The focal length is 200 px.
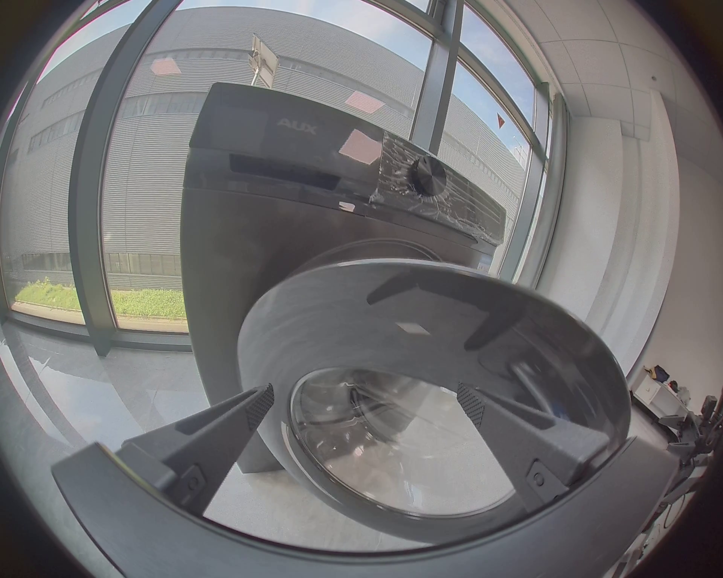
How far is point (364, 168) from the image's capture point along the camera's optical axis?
0.676 ft

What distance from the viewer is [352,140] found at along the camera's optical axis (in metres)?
0.191

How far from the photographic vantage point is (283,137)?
0.159 m

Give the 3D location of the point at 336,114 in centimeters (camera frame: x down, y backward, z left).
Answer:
(-19.8, -17.5, 2.8)

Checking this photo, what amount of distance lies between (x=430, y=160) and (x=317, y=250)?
0.202 meters

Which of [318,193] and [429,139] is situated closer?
[318,193]

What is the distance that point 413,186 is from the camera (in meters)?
0.242

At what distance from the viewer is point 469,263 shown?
14.70 inches

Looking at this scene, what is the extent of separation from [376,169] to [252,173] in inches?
5.51

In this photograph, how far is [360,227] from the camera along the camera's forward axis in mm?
242

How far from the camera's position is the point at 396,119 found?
771 millimetres

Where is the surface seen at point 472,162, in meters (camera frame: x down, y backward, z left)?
(-0.813, -1.019, -0.719)

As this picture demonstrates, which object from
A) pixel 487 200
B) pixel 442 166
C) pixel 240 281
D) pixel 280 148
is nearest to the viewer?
pixel 280 148

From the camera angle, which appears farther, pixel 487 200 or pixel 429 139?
pixel 429 139

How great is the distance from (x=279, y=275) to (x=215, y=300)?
3.35 inches

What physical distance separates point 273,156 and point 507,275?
87.14 inches

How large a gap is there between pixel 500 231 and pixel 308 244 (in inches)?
16.41

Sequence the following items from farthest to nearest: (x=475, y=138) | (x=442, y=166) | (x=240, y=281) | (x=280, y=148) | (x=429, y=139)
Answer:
1. (x=475, y=138)
2. (x=429, y=139)
3. (x=442, y=166)
4. (x=240, y=281)
5. (x=280, y=148)

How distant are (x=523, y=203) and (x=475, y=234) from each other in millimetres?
1947

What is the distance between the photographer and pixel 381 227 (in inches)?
10.00

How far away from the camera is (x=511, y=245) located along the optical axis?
162.5 cm

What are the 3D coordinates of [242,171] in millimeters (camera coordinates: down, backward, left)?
(-118, -160, 119)

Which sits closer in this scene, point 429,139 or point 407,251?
point 407,251
